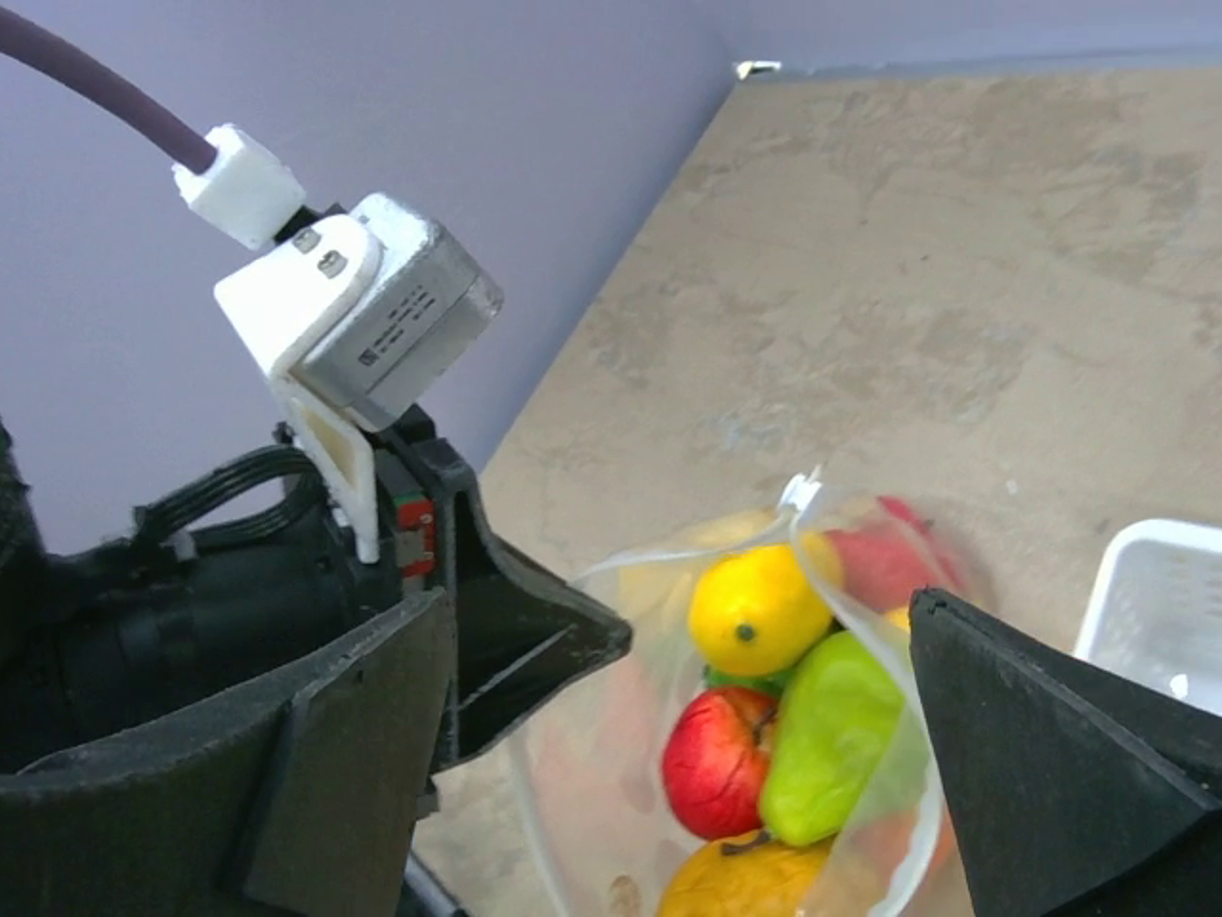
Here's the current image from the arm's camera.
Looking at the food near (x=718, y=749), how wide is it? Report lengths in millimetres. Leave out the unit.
44
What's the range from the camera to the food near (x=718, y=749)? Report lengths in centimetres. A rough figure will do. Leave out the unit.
34
